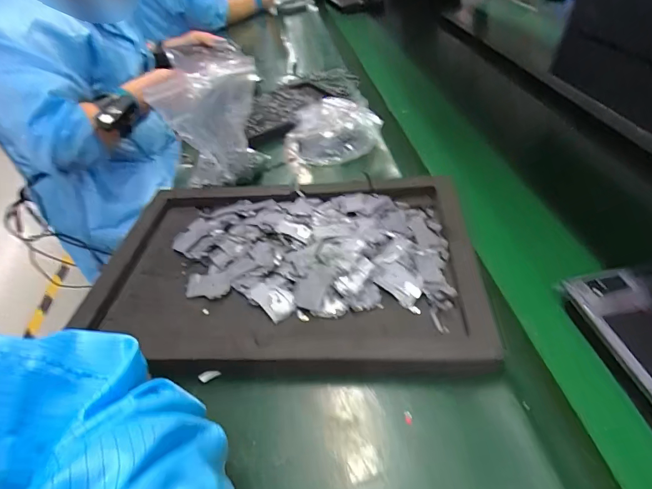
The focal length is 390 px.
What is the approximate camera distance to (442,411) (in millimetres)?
322

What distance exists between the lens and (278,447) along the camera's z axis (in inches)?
12.28

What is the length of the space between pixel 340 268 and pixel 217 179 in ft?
0.891

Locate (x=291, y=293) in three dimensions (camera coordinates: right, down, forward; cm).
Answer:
(-3.6, 5.2, 41.0)

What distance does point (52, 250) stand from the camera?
0.995m

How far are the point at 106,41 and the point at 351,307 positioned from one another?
76.7cm

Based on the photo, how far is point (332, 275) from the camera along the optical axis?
409 millimetres

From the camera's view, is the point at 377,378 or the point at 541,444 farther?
the point at 377,378

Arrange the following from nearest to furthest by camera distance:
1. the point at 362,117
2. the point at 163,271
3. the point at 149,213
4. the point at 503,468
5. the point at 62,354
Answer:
the point at 62,354
the point at 503,468
the point at 163,271
the point at 149,213
the point at 362,117

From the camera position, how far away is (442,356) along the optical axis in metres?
0.332

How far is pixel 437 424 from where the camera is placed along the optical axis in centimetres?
31.5

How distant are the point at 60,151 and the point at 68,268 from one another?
47.7 centimetres

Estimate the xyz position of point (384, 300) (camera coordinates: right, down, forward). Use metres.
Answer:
(0.060, 0.057, 0.395)

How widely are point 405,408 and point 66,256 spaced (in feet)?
3.278

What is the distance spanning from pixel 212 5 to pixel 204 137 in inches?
31.59

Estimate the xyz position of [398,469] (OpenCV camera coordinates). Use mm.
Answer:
(55, 169, 294)

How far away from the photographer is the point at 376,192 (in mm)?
512

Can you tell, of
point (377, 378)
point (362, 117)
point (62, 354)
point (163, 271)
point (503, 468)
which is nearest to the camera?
point (62, 354)

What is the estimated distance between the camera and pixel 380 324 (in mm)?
375

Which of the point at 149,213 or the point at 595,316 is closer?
the point at 595,316

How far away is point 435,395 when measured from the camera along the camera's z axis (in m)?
0.332

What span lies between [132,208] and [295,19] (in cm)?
98.8

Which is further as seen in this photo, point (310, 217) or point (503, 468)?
point (310, 217)
